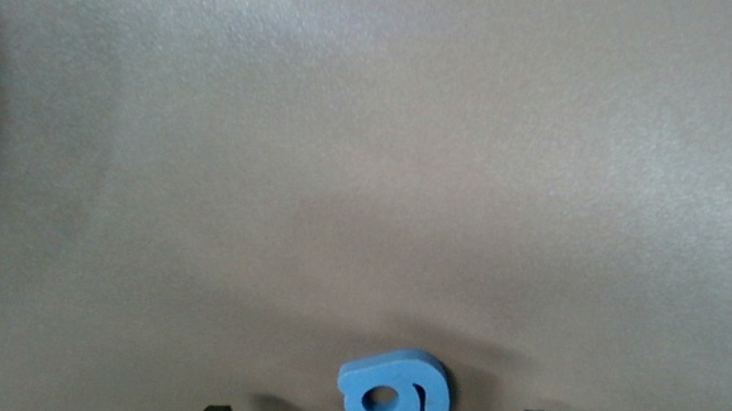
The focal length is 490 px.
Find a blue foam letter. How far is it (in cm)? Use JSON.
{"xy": [400, 369], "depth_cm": 14.9}
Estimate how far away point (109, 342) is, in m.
0.156
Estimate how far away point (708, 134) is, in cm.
13.9
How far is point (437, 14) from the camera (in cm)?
13.3
